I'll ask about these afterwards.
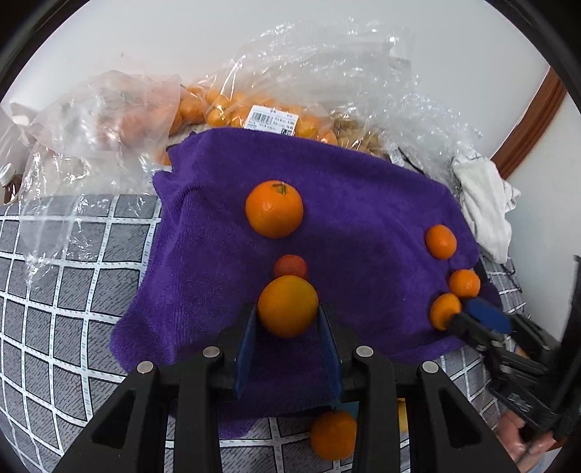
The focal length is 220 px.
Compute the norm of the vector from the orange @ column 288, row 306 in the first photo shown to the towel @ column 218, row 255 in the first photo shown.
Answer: Approximately 5.5 cm.
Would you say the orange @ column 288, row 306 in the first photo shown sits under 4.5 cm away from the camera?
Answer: No.
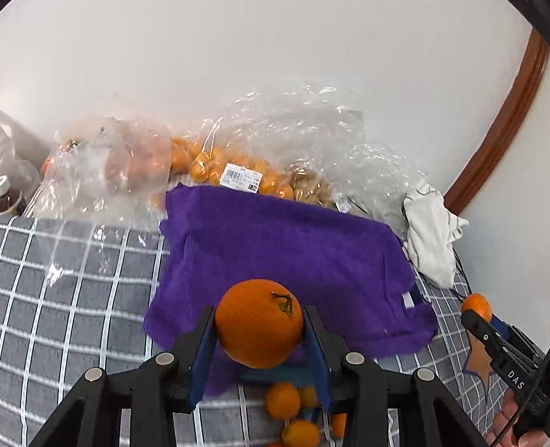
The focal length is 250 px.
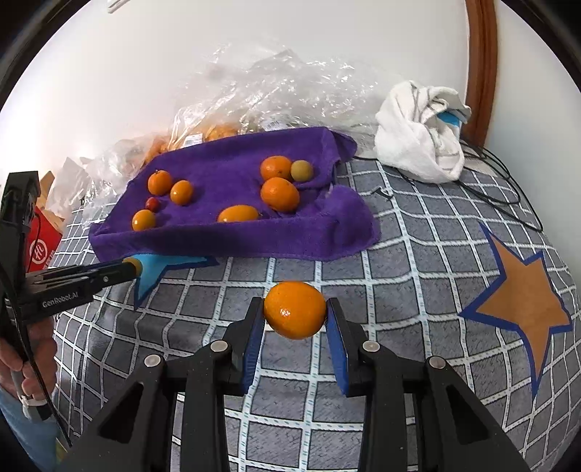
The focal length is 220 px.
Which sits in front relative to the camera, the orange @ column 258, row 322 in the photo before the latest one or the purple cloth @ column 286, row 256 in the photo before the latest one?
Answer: The orange.
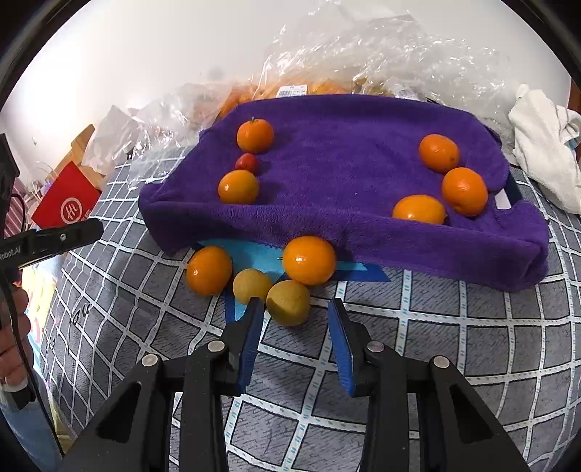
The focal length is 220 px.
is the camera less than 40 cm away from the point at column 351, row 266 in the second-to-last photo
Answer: Yes.
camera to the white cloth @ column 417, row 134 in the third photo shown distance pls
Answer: Approximately 21.5 cm.
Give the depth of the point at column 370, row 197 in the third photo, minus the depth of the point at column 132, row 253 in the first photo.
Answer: 11.1 cm.
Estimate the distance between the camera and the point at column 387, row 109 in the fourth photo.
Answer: Approximately 22.0 cm.
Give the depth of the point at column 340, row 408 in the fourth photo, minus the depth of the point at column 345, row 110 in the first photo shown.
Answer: -16.7 cm.
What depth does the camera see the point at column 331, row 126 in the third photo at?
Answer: Approximately 35.4 cm.
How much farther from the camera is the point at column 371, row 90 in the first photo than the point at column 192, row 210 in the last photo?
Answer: 9.3 cm.
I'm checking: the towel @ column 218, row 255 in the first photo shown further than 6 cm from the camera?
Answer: Yes.
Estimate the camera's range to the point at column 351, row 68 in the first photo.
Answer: Approximately 22.7 cm.
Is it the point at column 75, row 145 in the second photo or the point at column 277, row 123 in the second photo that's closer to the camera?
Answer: The point at column 75, row 145 in the second photo.
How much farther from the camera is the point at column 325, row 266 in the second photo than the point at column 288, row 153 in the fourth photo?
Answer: 9.8 cm.
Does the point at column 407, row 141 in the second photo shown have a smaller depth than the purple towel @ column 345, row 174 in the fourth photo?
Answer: No.
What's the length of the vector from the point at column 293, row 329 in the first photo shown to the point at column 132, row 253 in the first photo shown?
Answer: Approximately 12.4 cm.
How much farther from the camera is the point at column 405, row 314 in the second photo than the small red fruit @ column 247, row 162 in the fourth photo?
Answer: 11.1 cm.
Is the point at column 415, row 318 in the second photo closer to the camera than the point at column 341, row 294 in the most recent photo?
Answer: No.
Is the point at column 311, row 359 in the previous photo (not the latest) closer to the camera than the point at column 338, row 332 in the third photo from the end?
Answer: Yes.
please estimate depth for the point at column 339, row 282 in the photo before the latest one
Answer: Approximately 18.2 cm.
